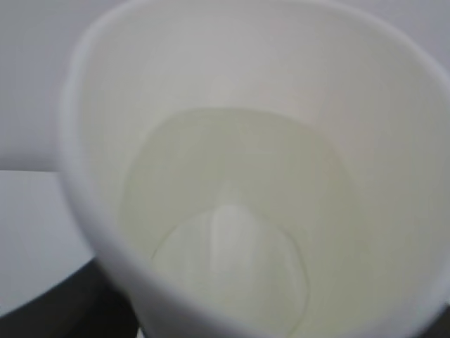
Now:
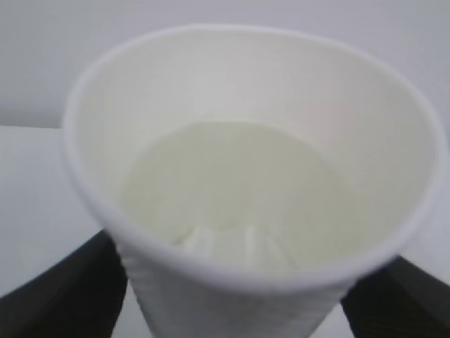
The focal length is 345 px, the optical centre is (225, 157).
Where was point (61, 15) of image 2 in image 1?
[37, 85]
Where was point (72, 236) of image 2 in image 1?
[44, 266]
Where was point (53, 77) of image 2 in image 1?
[29, 130]
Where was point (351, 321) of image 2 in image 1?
on the gripper
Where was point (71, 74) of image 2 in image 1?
[45, 128]
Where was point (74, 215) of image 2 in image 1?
[46, 248]
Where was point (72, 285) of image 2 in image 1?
on the gripper
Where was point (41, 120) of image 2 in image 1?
[18, 165]
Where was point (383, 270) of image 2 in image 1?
on the gripper
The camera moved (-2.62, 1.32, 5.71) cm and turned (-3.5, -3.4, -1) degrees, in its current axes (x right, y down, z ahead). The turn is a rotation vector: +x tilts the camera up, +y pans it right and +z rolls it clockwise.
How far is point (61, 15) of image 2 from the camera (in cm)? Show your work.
Match in image 1: (37, 85)
Lens distortion: small
Without the rotation = (37, 85) rotated by (3.5, 3.4, 1) degrees = (62, 62)
Shift in y = 62 - 15 = 47 px
Pixels from centre = 62 - 157 = -95 px
Depth = (focal length × move down - pixels from centre × move ahead) / shift = (345 × 1.32 - (-95) × 5.71) / 47 = (455.4 - (-542.45)) / 47 = 997.85 / 47 = 21.2 cm
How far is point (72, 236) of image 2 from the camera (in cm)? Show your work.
Match in image 1: (44, 266)
Lens distortion: small
Without the rotation = (44, 266) rotated by (3.5, 3.4, 1) degrees = (70, 238)
Shift in x = 70 - 72 = -2 px, too small to triangulate
Estimated depth ≈ 18.3 cm
